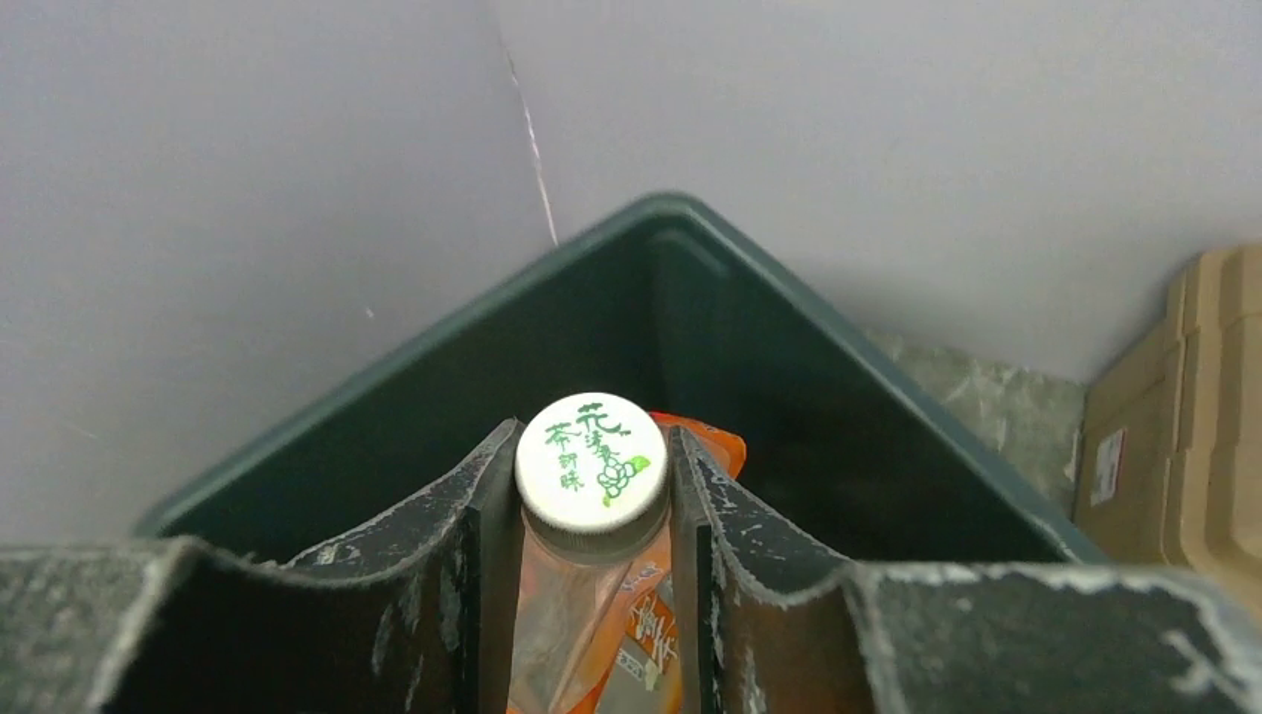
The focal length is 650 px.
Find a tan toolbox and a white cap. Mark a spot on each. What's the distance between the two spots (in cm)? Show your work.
Tan toolbox: pixel (1167, 506), depth ≈ 36.5 cm
White cap: pixel (593, 445), depth ≈ 12.2 cm
Gap across the image ≈ 32.4 cm
Depth gap = 36.5 - 12.2 = 24.3 cm
Total distance = √(gap across the image² + depth gap²) = √(32.4² + 24.3²) = 40.5 cm
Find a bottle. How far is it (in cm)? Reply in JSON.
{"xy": [593, 490], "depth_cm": 11.6}
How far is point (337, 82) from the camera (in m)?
0.361
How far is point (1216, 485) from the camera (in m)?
0.341
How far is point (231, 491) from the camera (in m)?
0.239
